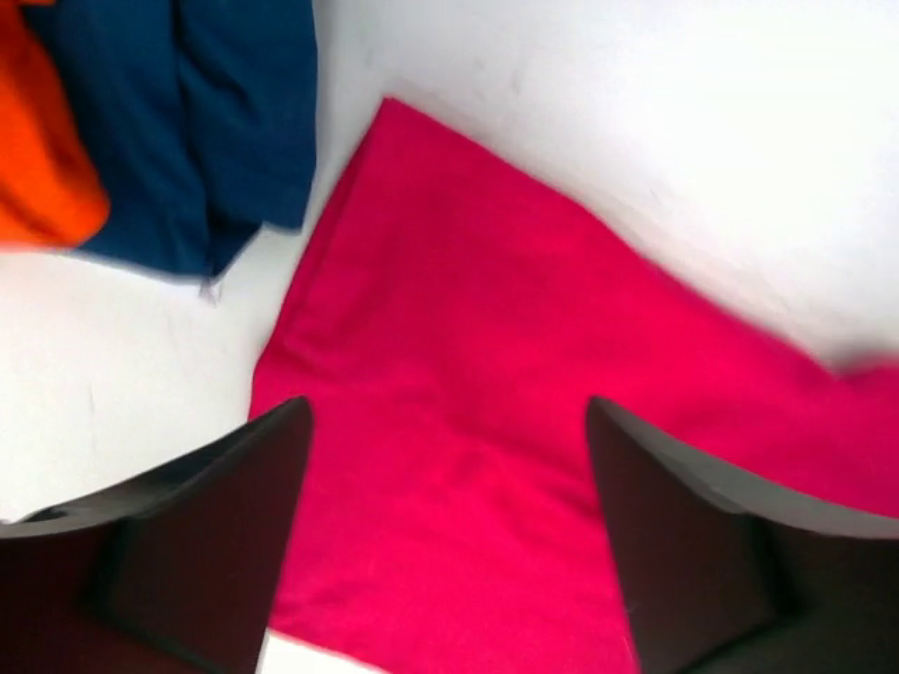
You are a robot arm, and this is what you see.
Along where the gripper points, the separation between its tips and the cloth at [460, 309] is 0.11 meters.
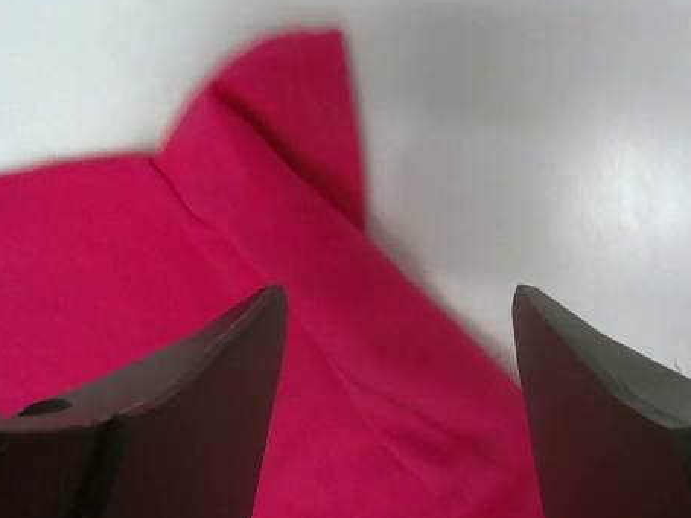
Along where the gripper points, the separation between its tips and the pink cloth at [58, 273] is 0.08 meters.
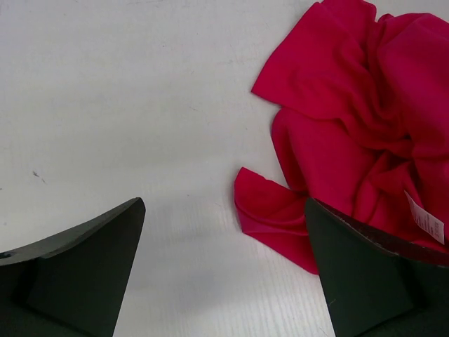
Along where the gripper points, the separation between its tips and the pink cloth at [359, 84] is 0.16 meters.
